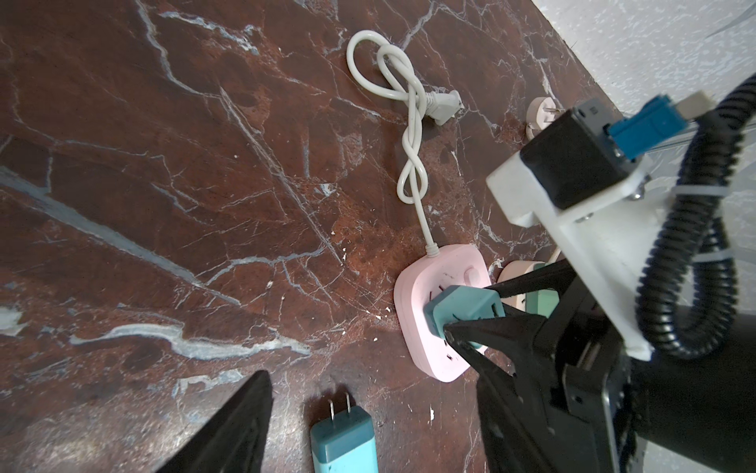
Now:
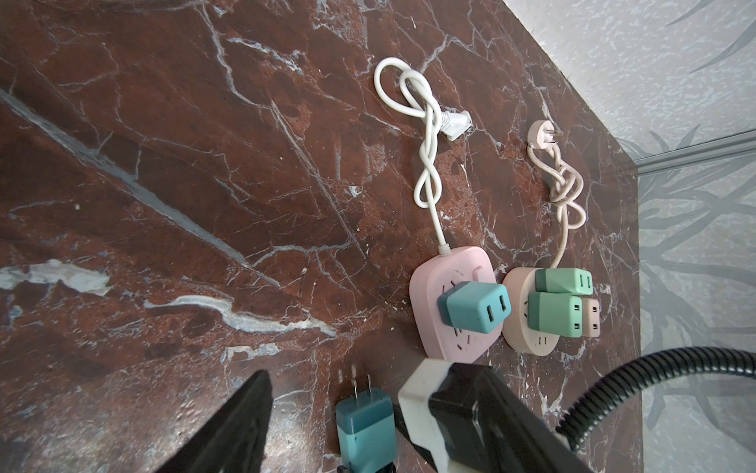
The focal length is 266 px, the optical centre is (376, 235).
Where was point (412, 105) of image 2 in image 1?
[393, 86]
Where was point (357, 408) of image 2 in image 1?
[333, 433]
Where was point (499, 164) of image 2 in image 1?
[494, 148]
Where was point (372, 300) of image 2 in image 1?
[351, 310]
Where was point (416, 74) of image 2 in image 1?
[395, 49]
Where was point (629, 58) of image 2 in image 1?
[640, 23]
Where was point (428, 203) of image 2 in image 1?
[413, 199]
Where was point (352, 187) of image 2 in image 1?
[324, 185]
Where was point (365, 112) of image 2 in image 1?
[337, 96]
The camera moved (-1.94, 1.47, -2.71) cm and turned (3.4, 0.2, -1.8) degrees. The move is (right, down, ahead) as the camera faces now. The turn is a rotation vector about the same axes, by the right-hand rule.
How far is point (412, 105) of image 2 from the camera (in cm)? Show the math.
Same point in image 1: (393, 86)
Lens distortion: small, but non-square pixels can throw off triangulation
Depth ≈ 28.0 cm
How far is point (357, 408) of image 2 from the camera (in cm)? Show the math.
Same point in image 1: (333, 433)
Lens distortion: small, but non-square pixels can throw off triangulation
Depth ≈ 19.9 cm
